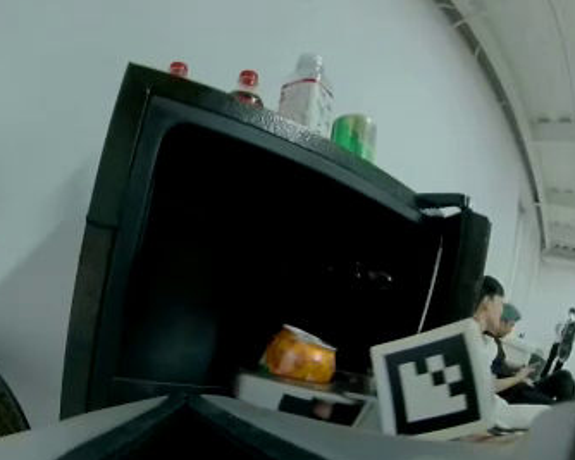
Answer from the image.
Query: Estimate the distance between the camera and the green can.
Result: 37.4 centimeters
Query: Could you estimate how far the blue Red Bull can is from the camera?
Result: no blue Red Bull can in view
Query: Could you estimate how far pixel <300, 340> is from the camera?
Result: 21.6 centimeters
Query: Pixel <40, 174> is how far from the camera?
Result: 35.7 centimeters
